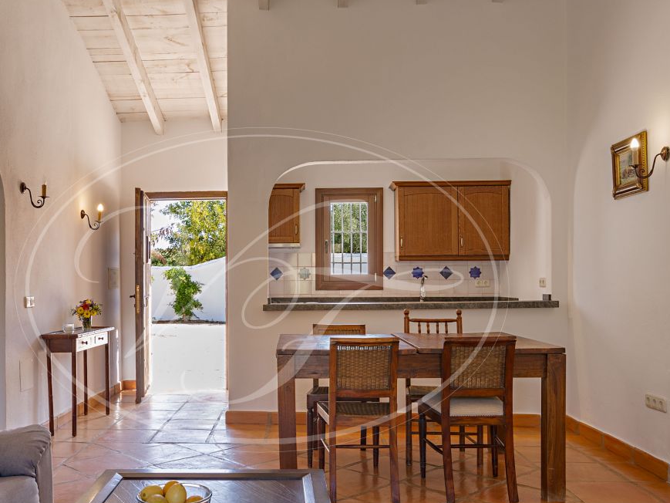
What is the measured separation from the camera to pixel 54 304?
5.41 metres

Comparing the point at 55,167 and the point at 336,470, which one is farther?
the point at 55,167

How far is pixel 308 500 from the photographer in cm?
217

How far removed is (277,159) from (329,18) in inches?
48.1

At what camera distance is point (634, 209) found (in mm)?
4528

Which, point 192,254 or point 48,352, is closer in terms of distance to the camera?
point 48,352

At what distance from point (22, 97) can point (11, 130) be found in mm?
336

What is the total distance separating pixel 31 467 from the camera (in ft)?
7.98

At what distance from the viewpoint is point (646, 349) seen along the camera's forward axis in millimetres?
4317

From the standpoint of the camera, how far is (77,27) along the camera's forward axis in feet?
19.7

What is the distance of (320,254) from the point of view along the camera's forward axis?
682 cm

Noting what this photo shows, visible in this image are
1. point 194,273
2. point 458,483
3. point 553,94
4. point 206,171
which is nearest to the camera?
point 458,483

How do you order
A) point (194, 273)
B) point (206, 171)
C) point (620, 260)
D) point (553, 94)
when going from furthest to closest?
point (194, 273) > point (206, 171) > point (553, 94) > point (620, 260)

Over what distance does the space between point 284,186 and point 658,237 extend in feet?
11.3

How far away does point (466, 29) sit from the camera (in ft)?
18.6

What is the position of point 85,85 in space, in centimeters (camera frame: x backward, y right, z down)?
(-629, -239, -157)

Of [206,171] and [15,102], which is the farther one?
[206,171]

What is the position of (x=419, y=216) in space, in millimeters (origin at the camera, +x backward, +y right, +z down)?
(-6569, 754, -317)

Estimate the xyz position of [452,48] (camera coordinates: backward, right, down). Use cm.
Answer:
(-566, 90, -161)

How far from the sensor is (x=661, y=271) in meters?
4.16

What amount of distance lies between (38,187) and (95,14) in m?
1.80

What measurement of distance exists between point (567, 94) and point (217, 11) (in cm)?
300

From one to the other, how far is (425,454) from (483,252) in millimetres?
2675
